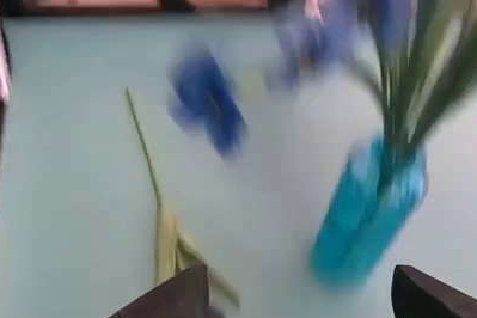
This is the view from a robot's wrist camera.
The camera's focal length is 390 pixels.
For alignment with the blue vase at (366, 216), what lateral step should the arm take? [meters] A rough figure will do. 0.05 m right
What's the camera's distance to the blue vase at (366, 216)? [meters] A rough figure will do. Approximately 0.26 m
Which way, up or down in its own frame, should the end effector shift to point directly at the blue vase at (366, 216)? Down
